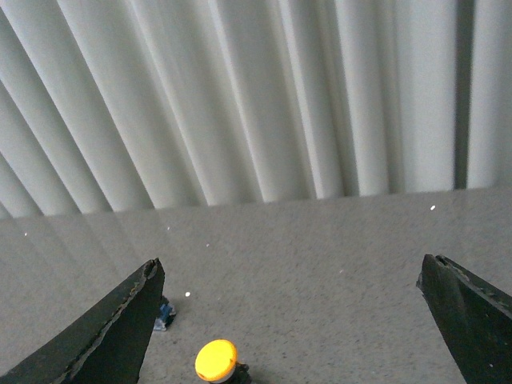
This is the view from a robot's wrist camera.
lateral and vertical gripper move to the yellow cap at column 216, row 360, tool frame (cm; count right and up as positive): [-4.4, -19.9]
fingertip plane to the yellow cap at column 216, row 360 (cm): 9.5
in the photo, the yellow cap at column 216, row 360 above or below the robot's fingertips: below
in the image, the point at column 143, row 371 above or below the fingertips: below
